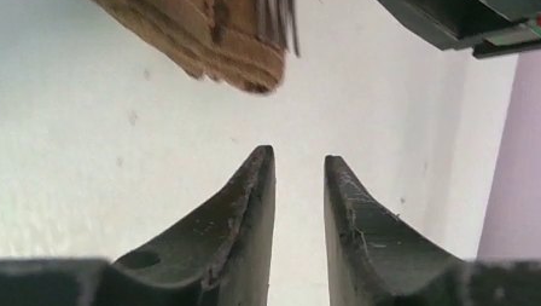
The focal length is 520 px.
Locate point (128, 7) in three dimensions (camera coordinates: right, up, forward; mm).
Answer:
(-38, 39, 140)

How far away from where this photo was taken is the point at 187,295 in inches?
1.77

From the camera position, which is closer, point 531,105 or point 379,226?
point 379,226

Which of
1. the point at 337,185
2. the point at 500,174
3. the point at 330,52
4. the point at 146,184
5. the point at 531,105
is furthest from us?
the point at 500,174

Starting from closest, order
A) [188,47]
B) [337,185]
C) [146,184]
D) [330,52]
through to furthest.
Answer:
[337,185] < [188,47] < [146,184] < [330,52]

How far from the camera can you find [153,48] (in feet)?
0.56

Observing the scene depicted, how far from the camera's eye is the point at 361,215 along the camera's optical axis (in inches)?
3.76

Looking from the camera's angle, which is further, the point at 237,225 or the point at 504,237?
the point at 504,237

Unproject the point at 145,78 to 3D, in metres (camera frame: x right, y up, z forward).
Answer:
(-0.041, 0.025, 0.173)

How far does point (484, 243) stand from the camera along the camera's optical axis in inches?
32.99

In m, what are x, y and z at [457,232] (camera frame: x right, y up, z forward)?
(0.230, -0.097, 0.636)

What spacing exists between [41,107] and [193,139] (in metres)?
0.06

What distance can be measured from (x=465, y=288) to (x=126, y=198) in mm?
161

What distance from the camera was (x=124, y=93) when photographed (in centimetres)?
16.8

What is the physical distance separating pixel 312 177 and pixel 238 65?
0.13 metres

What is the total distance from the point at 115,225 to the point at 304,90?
0.12 meters

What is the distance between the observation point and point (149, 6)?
0.14 metres

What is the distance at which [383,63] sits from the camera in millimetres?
321

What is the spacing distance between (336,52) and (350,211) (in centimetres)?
18.5

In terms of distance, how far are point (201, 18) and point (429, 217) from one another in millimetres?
414

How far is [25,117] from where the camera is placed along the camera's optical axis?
0.14 m

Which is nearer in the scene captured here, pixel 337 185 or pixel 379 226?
pixel 379 226

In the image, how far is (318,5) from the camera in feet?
0.80
